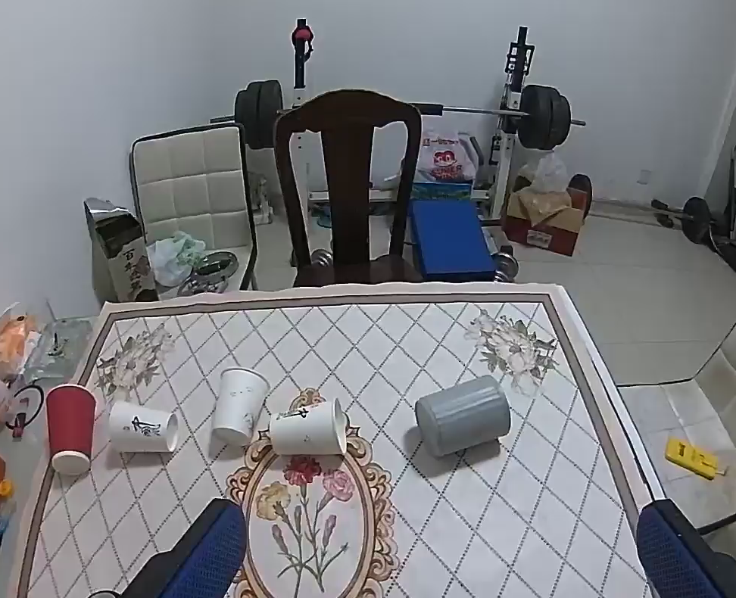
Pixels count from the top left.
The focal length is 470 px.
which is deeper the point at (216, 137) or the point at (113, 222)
the point at (216, 137)
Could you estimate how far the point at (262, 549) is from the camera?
0.49 meters
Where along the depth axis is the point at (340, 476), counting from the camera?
0.57 meters
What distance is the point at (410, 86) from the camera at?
2.20 meters
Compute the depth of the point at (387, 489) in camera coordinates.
0.55 meters
